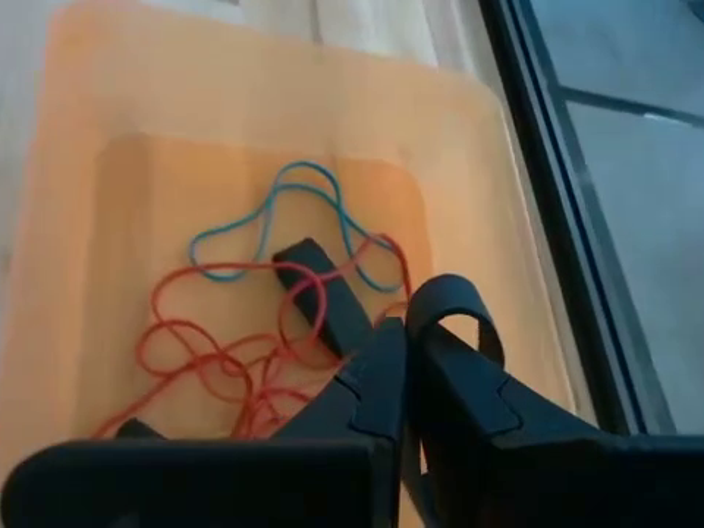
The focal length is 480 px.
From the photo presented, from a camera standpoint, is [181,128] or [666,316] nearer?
[181,128]

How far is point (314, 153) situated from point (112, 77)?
0.10 meters

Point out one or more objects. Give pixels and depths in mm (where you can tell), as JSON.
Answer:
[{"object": "bin", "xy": [97, 88], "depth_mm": 200}, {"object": "black rubber band", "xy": [451, 310]}]

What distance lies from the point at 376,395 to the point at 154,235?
172mm

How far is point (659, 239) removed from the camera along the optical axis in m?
1.72

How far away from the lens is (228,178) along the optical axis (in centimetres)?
23.5

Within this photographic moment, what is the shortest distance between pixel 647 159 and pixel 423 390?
7.188 feet

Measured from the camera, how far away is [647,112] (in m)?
2.00

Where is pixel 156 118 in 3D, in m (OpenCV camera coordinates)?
(-0.090, -0.067, 0.223)

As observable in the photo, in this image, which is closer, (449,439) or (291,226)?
(449,439)

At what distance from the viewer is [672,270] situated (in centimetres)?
167.8

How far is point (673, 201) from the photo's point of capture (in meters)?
1.84

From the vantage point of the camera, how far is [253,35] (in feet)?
0.62

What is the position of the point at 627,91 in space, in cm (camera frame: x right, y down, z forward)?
(119.2, -74.7, 200.7)

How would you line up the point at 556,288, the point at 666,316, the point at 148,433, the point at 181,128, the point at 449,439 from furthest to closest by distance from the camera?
the point at 666,316 → the point at 556,288 → the point at 181,128 → the point at 148,433 → the point at 449,439

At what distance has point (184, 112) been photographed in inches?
8.79

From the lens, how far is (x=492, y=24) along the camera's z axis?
1.150 feet

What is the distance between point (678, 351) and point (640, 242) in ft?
1.29
